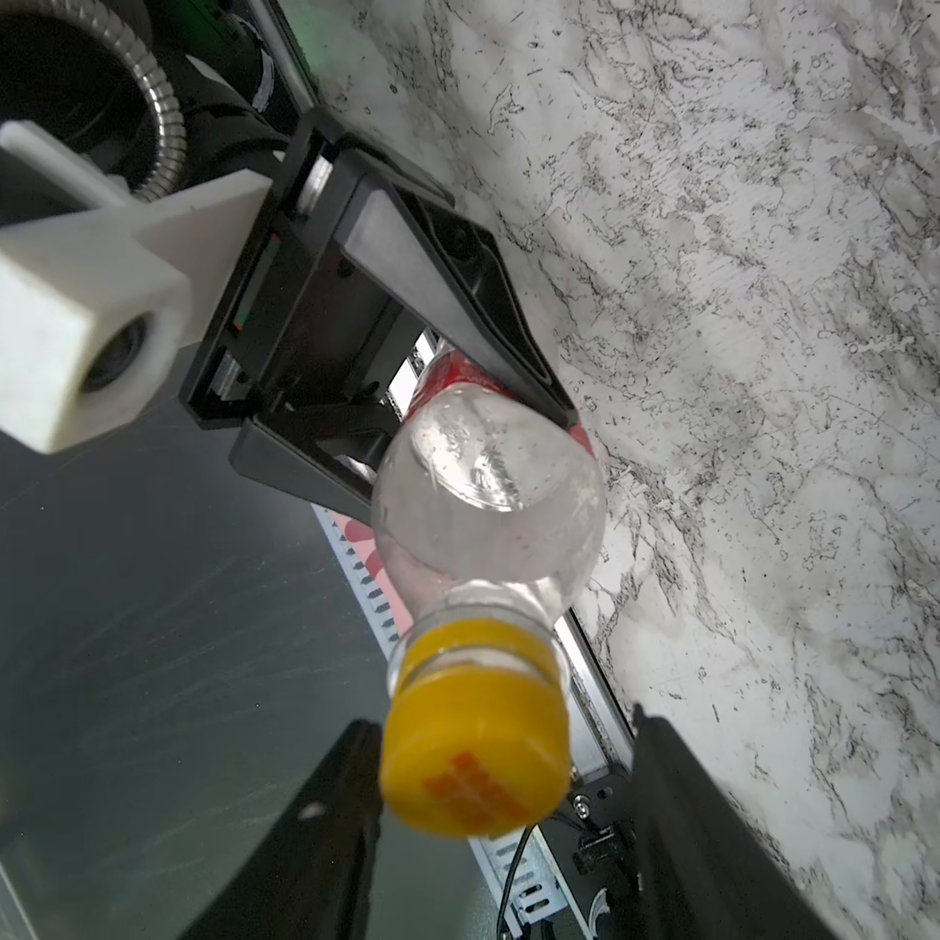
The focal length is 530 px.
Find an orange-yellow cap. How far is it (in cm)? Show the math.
Location: (475, 768)
Edge pixels: (385, 727), (567, 727)
Size in pixels = 567 − 385 = 182 px
Real size ≈ 2.8 cm
Distance from the camera = focal length × real size / size in pixels = 530 × 2.8 / 182 = 8.2 cm
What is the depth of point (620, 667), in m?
0.349
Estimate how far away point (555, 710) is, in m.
0.082
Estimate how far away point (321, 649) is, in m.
0.373
